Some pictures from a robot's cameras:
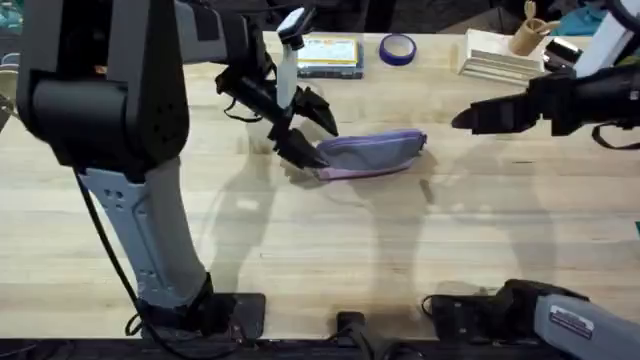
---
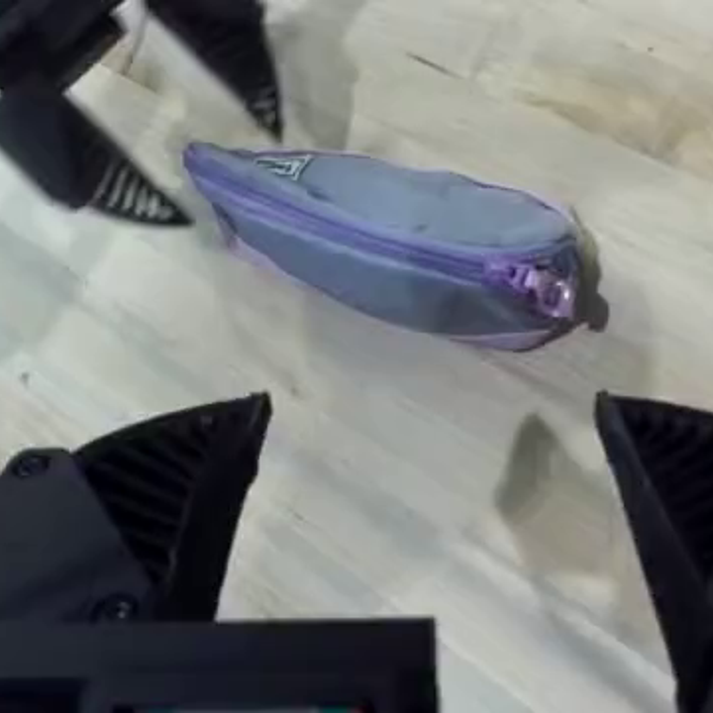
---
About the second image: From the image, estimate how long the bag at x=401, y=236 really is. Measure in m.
0.210 metres.
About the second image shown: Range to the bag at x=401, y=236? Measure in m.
0.319 metres.
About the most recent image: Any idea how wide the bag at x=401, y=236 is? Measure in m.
0.078 metres.
